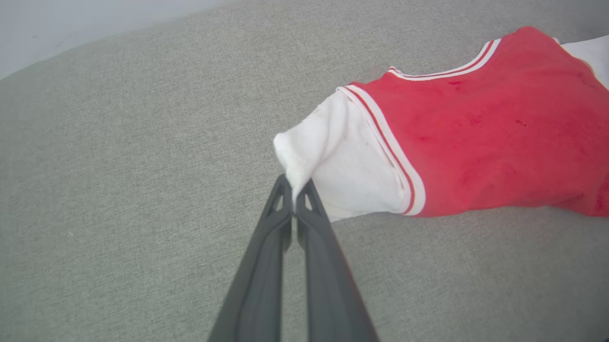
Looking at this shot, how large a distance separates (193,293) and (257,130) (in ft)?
0.472

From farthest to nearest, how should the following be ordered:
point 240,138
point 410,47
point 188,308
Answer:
1. point 410,47
2. point 240,138
3. point 188,308

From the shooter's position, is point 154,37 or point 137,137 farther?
point 154,37

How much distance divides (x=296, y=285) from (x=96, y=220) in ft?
0.585

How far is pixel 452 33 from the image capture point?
10.57 inches

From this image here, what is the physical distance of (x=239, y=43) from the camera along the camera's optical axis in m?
0.270

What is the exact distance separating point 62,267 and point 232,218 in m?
0.148

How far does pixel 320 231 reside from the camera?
0.231ft

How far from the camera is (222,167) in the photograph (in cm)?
20.6

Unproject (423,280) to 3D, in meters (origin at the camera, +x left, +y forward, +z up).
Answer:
(-0.093, 0.177, -0.091)

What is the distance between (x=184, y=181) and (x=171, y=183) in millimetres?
12

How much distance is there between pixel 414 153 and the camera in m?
0.180

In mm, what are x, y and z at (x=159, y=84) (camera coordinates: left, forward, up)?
(155, 247, 86)

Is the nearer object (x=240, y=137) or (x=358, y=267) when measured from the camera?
(x=358, y=267)

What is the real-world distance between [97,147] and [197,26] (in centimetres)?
18.8

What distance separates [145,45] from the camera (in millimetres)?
280

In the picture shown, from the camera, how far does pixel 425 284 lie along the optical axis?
6.93 inches

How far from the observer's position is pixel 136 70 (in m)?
0.260

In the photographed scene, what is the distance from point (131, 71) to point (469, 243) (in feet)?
1.257

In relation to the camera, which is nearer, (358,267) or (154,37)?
(358,267)

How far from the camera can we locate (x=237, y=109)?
229mm

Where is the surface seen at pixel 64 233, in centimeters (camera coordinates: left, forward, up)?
(20.5, 18.9, -6.0)

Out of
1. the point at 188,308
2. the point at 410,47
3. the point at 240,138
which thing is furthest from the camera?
the point at 410,47
